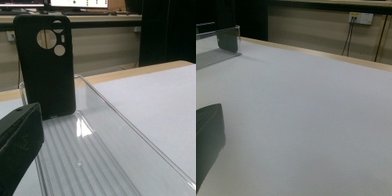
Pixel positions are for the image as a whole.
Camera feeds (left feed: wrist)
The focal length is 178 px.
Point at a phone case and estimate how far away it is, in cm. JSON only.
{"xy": [46, 61], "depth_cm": 27.3}
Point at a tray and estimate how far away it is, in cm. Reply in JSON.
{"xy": [99, 155], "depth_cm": 24.7}
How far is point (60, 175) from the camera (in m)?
0.219
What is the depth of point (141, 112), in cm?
35.1
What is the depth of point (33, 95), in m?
0.284
